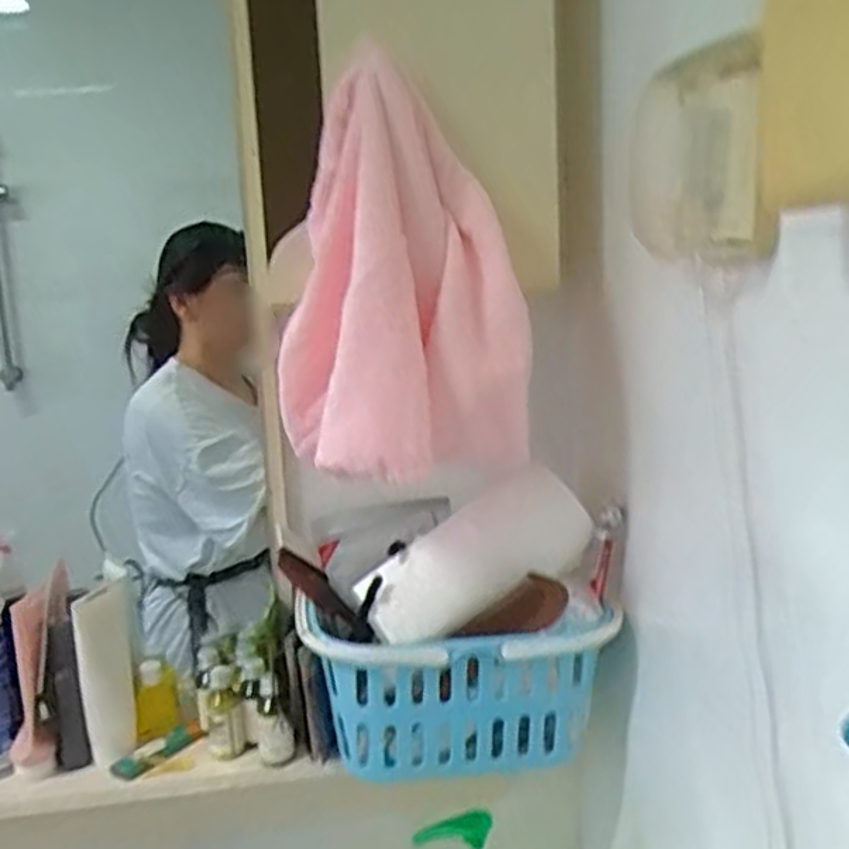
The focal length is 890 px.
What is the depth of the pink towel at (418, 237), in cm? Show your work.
Opposite edges: (377, 47), (377, 477)
Actual size ~ 29.0 cm
Apparent size = 477 - 47 = 430 px
Depth = focal length * actual size / apparent size = 890 * 29.0 / 430 = 60.0 cm
